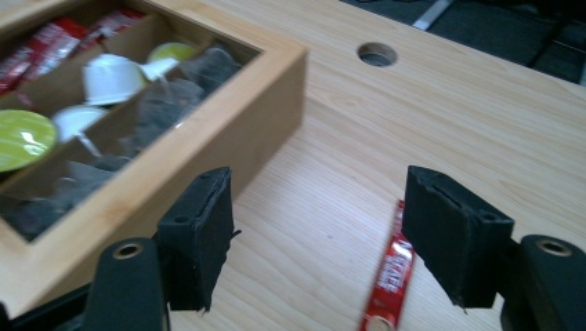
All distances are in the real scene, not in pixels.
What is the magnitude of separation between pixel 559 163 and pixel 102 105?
0.402m

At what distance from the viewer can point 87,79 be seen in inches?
9.11

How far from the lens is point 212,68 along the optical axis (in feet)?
0.757

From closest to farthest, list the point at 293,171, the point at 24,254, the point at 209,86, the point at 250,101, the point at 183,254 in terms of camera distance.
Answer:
1. the point at 183,254
2. the point at 24,254
3. the point at 250,101
4. the point at 209,86
5. the point at 293,171

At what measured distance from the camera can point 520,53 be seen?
143.6 centimetres

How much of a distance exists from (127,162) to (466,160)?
287 mm

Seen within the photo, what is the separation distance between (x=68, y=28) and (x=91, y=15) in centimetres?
4.6

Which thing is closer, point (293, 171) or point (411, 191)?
point (411, 191)

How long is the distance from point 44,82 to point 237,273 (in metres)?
0.201

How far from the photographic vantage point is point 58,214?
0.181 m

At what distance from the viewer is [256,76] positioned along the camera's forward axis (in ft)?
0.687

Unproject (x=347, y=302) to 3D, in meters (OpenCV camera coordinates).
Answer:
(0.038, 0.096, 0.209)

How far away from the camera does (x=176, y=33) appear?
0.287 meters

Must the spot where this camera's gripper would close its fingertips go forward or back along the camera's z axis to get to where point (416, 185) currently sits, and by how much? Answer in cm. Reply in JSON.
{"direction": "back", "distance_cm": 2.3}

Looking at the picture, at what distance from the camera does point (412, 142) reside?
0.955 feet

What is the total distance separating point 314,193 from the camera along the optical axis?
25.6cm

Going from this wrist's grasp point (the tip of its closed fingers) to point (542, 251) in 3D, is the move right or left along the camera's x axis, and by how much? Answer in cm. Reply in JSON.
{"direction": "right", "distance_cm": 4.2}

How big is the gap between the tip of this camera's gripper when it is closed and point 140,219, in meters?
0.102

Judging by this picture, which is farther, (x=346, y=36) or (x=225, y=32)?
(x=346, y=36)

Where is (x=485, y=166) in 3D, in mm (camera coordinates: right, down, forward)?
(180, 1, 278)

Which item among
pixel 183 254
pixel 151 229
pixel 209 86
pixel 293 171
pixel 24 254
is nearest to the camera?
pixel 183 254

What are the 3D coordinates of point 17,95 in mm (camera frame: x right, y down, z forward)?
(-195, -49, 212)

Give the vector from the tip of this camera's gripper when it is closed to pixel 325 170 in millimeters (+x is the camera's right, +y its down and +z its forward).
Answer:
(21, -2, 158)

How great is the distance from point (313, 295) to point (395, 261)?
0.209ft

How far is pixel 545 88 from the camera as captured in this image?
1.119 ft

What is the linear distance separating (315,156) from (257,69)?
99 millimetres
